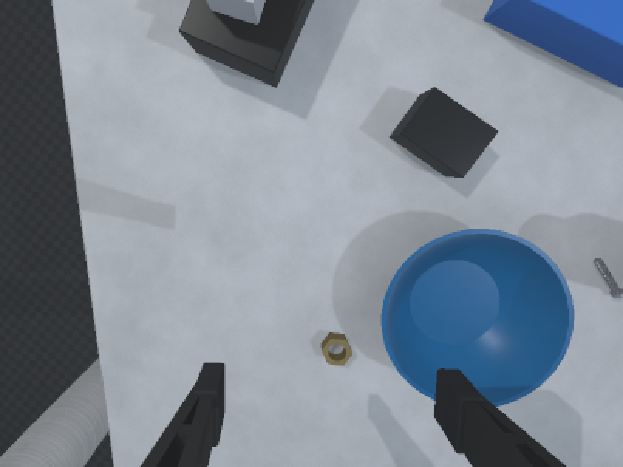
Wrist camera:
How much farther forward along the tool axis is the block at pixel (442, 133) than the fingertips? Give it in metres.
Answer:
About 0.132 metres along the axis.
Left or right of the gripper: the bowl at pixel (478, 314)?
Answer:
Hmm, right.
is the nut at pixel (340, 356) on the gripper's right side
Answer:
Yes.
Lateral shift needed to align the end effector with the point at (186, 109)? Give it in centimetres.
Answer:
Probably 7.9 centimetres left.
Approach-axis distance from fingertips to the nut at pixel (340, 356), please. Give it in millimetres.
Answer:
Something like 153 millimetres.
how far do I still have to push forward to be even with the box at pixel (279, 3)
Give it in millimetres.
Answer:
122 millimetres in the pointing direction.
